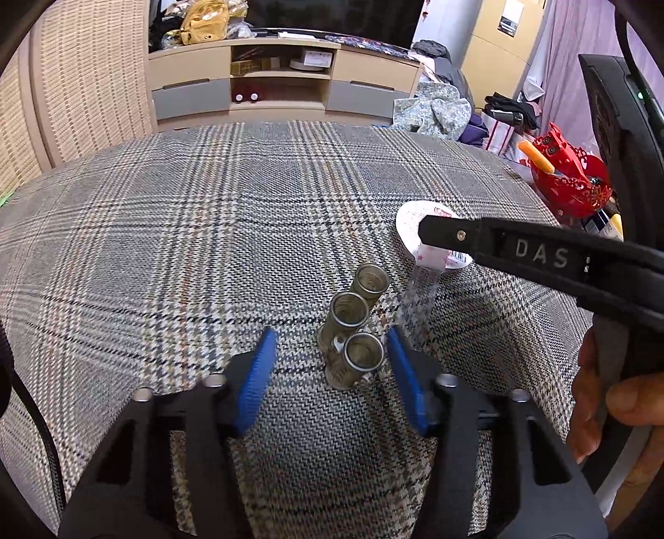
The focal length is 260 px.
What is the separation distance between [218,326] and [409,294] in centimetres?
12.4

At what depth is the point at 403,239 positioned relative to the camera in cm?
18.2

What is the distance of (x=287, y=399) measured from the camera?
0.117 meters

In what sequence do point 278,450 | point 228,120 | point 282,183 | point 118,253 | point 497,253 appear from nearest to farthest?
point 497,253
point 278,450
point 118,253
point 282,183
point 228,120

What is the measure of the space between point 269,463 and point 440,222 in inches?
5.96

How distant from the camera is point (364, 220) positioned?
0.676 ft

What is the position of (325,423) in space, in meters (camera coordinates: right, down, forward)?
(-0.004, 0.079, 0.112)

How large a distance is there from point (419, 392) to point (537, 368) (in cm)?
16.2

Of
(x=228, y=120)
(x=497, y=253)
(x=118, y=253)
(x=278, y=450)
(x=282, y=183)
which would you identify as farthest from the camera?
(x=228, y=120)

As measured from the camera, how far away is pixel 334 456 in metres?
0.102

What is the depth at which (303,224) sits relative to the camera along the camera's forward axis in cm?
19.1

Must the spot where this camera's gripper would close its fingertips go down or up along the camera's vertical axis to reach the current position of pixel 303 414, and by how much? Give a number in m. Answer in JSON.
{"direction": "down", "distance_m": 0.039}

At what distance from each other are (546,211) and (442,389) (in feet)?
1.400

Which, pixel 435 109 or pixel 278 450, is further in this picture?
pixel 435 109

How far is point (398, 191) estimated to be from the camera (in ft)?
0.793

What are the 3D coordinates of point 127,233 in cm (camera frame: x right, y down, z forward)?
(-16.6, -2.7, 15.7)

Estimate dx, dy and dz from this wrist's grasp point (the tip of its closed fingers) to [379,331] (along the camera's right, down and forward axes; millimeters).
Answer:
(29, 3, 18)

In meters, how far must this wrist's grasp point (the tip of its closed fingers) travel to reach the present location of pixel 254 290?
0.056

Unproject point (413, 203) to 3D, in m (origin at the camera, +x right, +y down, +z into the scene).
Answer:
(0.070, -0.055, 0.208)

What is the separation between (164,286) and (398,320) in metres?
0.152

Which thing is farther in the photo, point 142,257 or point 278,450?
point 142,257

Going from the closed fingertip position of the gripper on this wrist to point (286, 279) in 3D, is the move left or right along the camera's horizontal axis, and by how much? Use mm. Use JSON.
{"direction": "left", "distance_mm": 29}

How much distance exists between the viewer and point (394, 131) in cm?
34.7

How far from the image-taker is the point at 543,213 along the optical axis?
1.012ft

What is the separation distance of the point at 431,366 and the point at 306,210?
0.154 m

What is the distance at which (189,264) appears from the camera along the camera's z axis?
15.3cm

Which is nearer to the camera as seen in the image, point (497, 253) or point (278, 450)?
point (497, 253)
